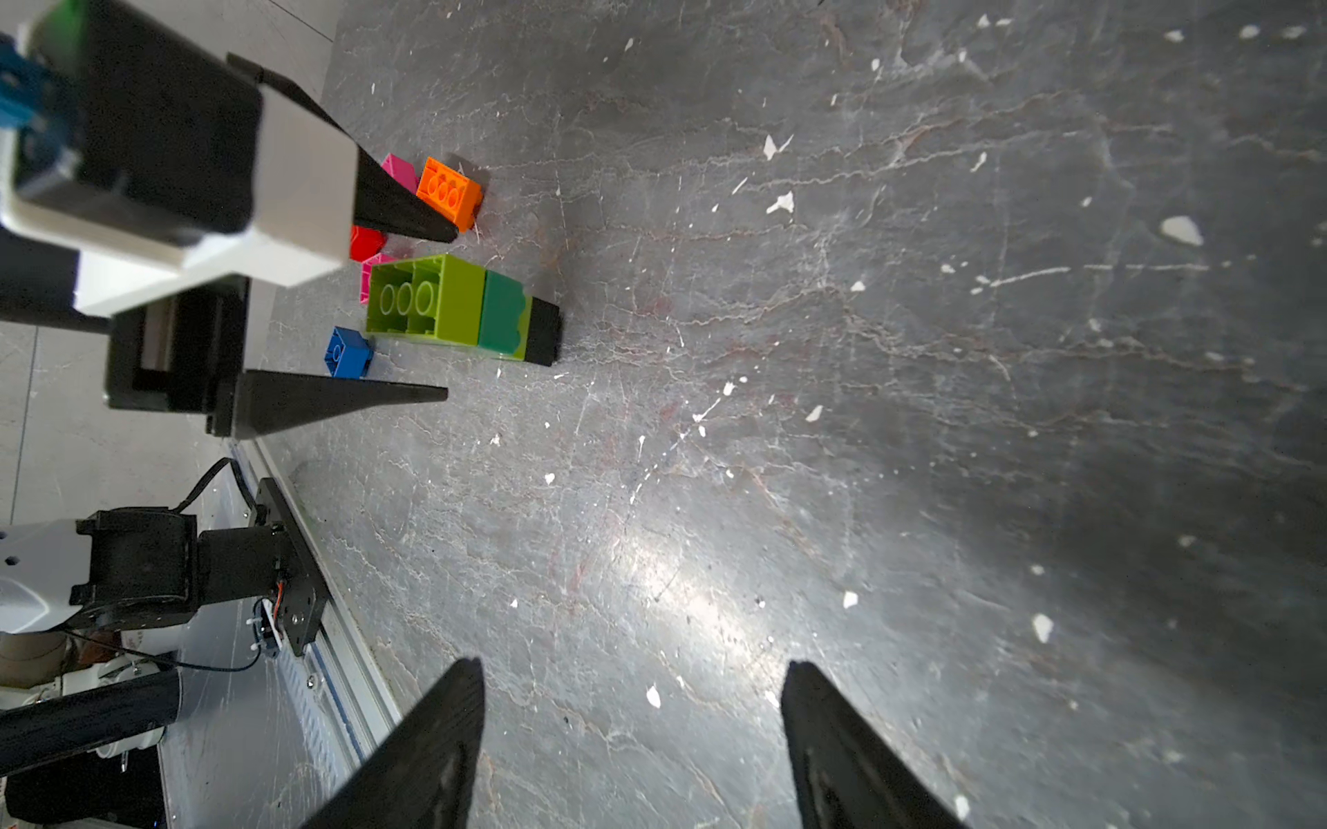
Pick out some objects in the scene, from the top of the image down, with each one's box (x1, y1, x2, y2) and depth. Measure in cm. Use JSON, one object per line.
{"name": "orange toy block", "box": [417, 158, 482, 233], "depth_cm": 31.5}
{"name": "green toy block", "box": [478, 271, 526, 356], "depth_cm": 21.5}
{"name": "blue toy block", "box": [325, 326, 373, 379], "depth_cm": 38.0}

